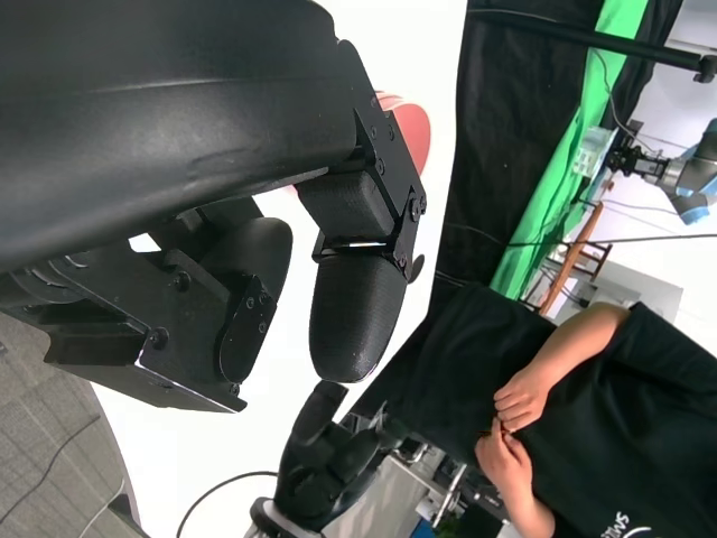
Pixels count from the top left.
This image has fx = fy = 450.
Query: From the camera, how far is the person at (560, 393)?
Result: About 83.1 centimeters.
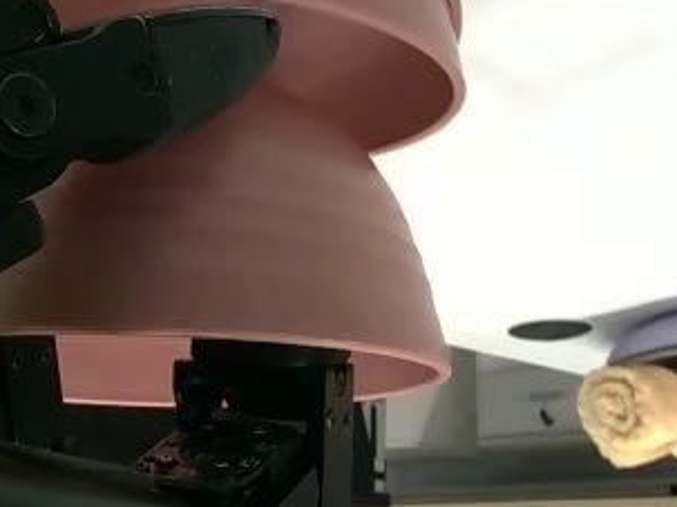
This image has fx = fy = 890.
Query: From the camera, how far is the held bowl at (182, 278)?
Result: About 11.9 centimeters.
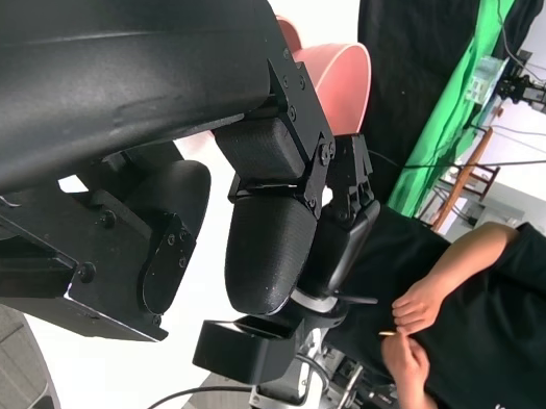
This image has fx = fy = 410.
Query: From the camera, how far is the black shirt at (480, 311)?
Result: About 81.6 centimeters.
